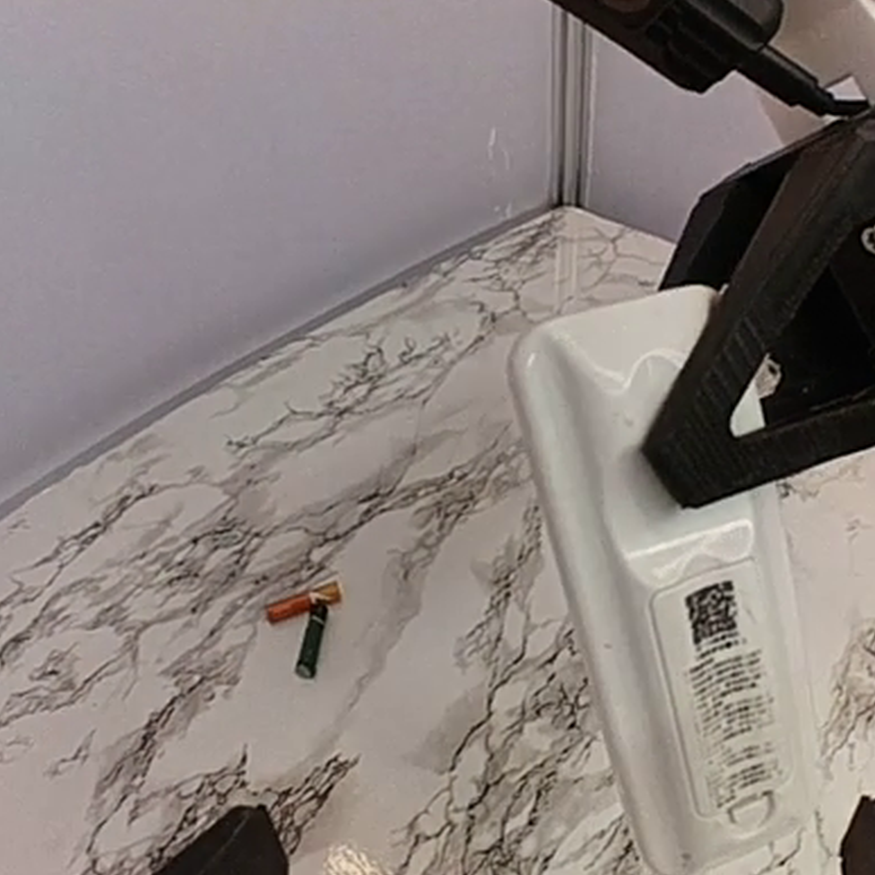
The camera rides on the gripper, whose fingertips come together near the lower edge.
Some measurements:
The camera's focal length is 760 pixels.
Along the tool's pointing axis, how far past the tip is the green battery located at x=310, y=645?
About 9.5 in, forward only.
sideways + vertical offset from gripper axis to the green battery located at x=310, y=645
The gripper should go 5.1 in left and 6.2 in down.
